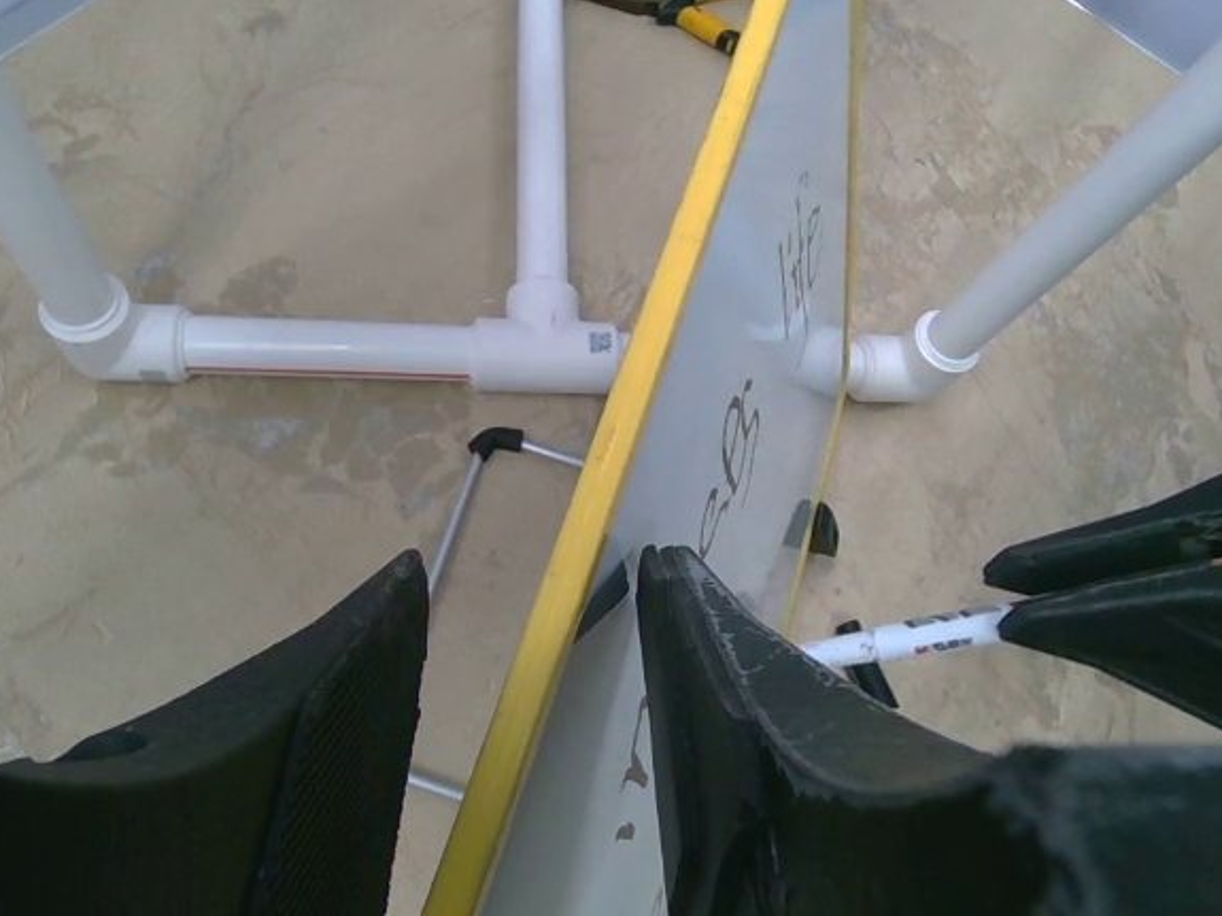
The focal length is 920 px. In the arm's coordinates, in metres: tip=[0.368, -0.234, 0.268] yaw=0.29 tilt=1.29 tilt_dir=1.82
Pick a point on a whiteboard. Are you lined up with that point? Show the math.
Whiteboard: pixel (581, 846)
Spot straight below the gripper: (549, 563)
Error right in the image ≈ 0.008 m
Error up in the image ≈ -0.042 m
Image right, in the arm's axes = (cos(yaw), sin(yaw)) = (cos(0.29), sin(0.29)) = (0.958, 0.286)
Image up, in the arm's axes = (-sin(yaw), cos(yaw)) = (-0.286, 0.958)
Move = error right * image right + error up * image up = 0.008 * (0.958, 0.286) + (-0.042) * (-0.286, 0.958) = (0.020, -0.038) m
Target = tip + move = (0.368, -0.234) + (0.020, -0.038) = (0.388, -0.272) m
Distance to move = sqrt(0.020^2 + (-0.038)^2) = 0.043 m
Lined up (within 0.02 m)? 0.043 >= 0.02, so no
